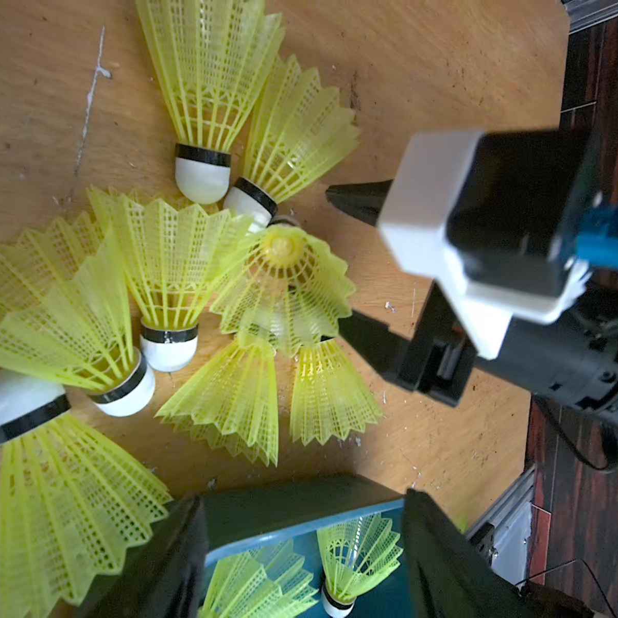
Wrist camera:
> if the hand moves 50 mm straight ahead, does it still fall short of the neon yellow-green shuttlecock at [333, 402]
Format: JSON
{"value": true}
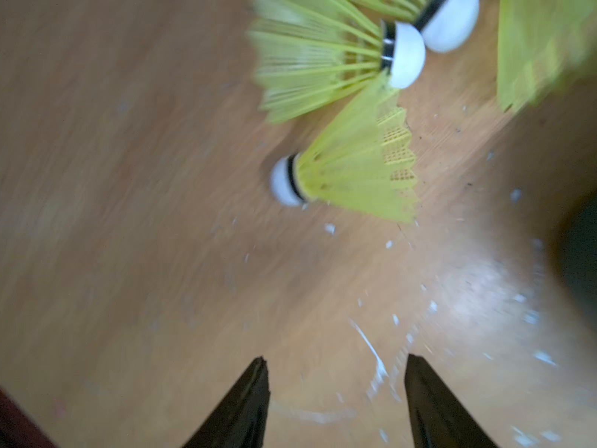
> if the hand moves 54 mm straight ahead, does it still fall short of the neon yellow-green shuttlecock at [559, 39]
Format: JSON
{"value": true}
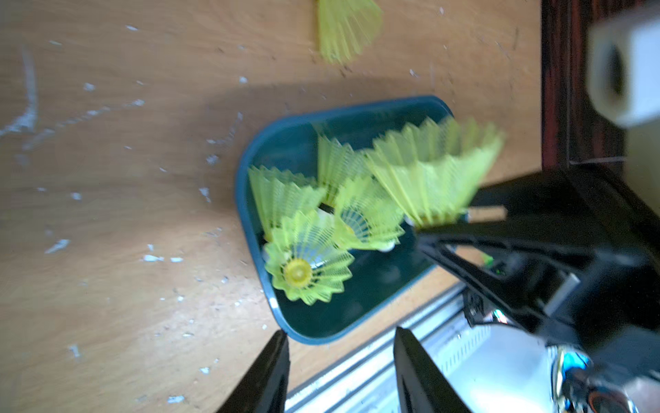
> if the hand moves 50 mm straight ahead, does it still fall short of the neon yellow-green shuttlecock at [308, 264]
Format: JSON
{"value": true}
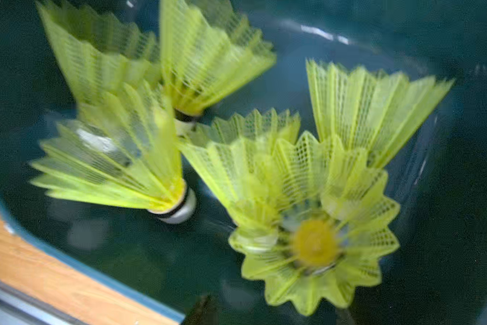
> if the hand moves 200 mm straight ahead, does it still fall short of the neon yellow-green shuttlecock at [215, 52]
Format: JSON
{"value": false}
